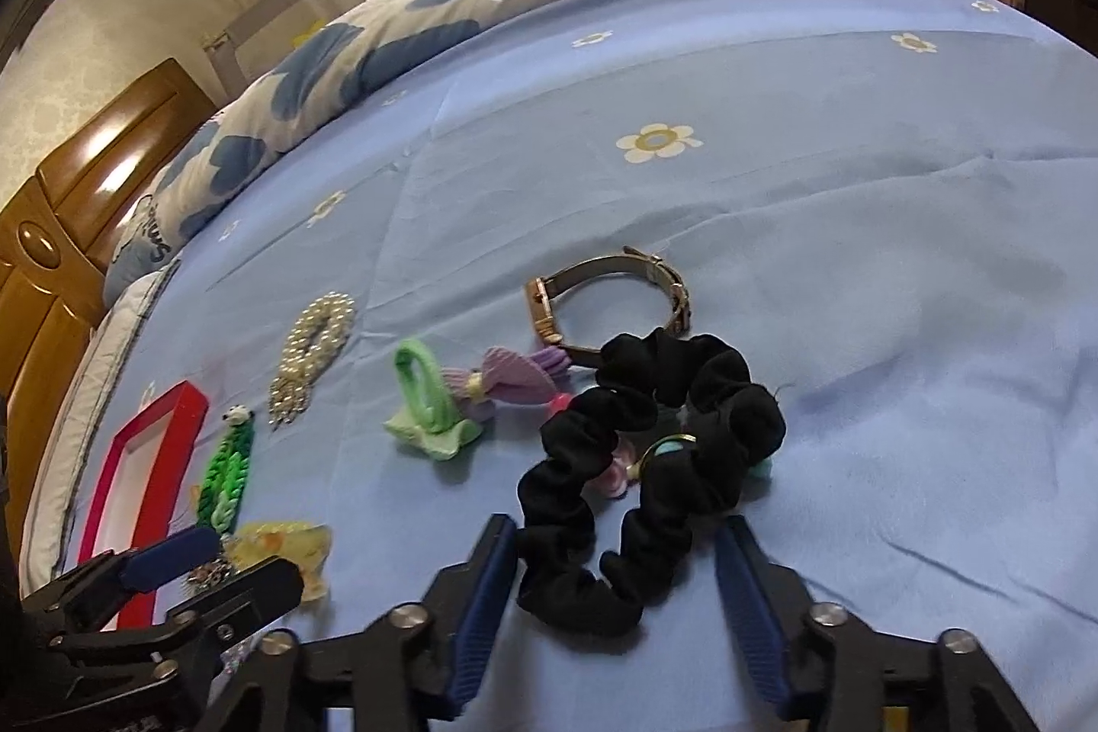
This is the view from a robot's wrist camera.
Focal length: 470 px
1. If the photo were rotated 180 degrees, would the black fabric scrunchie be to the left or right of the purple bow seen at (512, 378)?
left
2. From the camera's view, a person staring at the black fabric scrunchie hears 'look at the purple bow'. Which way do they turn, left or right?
left
